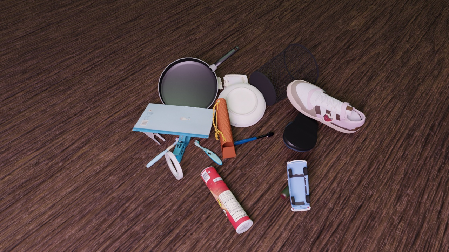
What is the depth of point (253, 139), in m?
1.115
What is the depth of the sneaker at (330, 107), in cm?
111.7
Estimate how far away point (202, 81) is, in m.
1.204
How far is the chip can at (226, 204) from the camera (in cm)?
93.9
